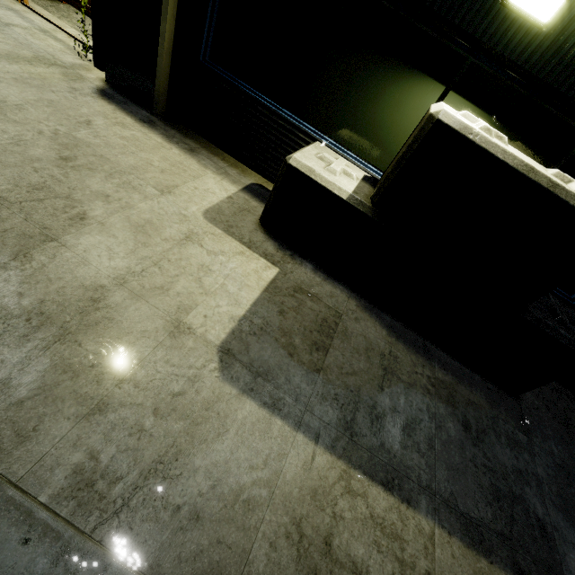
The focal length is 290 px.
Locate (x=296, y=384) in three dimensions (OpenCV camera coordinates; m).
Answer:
(0.08, 0.83, 2.46)

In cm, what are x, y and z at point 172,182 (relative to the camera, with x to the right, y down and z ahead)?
(-141, -129, 354)

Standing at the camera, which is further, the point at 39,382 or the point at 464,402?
the point at 464,402

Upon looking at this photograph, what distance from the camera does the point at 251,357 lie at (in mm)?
2445

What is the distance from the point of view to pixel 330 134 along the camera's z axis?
3984mm

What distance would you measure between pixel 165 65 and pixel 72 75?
141 centimetres

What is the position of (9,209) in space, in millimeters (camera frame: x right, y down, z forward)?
(-2320, -648, 2398)

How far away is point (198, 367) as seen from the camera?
2.21 metres

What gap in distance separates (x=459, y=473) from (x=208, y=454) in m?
2.23

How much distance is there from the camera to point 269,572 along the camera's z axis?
1622 millimetres

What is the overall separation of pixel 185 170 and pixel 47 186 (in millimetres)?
1563

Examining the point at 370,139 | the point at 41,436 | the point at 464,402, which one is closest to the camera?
the point at 41,436

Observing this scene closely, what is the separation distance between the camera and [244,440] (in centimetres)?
201

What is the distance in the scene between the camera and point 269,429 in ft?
6.96

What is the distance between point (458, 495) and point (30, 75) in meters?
6.74

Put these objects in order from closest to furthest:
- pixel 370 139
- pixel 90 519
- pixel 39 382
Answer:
pixel 90 519, pixel 39 382, pixel 370 139

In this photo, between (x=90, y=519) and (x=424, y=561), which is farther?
(x=424, y=561)

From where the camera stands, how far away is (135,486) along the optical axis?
162cm

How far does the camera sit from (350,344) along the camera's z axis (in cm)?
303

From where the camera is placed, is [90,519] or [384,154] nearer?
[90,519]

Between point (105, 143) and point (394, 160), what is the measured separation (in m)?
3.40

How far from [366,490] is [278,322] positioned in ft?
4.93

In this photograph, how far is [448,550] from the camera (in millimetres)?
2100
